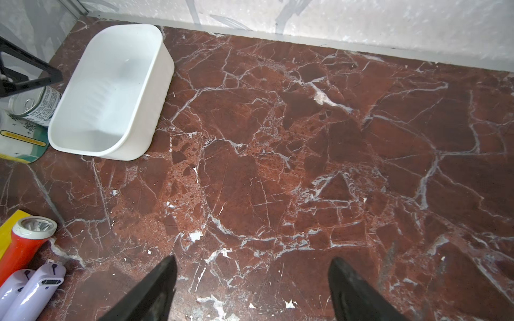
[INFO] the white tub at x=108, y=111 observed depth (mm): 385
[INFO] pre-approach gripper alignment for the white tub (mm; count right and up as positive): (-307, +4)
